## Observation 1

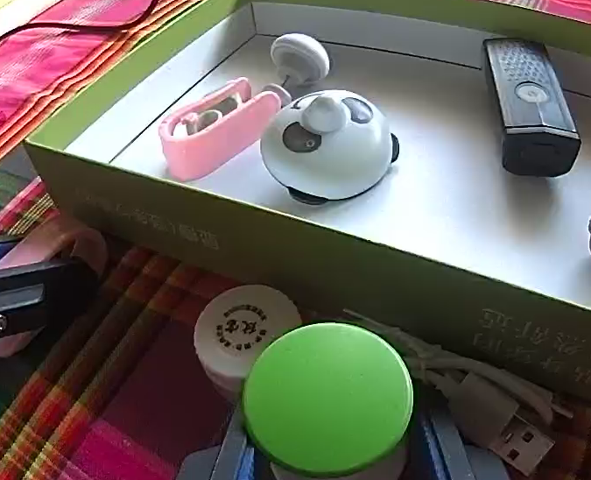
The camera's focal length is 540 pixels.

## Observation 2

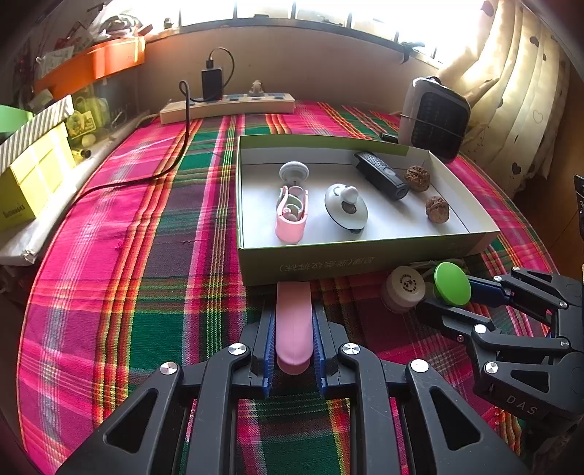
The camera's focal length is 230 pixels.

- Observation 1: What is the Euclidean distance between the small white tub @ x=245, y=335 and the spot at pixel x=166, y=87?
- 5.4 inches
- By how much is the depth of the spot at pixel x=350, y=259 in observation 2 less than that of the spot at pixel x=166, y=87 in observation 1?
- 3.6 inches
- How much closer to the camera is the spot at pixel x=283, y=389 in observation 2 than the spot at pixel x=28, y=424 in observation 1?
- 1.4 inches
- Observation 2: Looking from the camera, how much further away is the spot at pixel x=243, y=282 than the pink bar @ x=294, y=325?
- 1.1 inches
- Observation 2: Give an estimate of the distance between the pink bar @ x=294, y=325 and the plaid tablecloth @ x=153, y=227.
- 5.5 inches
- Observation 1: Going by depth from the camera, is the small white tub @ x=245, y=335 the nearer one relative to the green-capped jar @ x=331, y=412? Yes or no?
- no
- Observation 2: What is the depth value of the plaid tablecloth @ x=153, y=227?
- 6.3 inches
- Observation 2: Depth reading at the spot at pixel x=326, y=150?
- 8.8 inches
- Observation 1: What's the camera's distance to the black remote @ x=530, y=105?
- 6.5 inches
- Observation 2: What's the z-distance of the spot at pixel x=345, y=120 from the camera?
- 14.7 inches
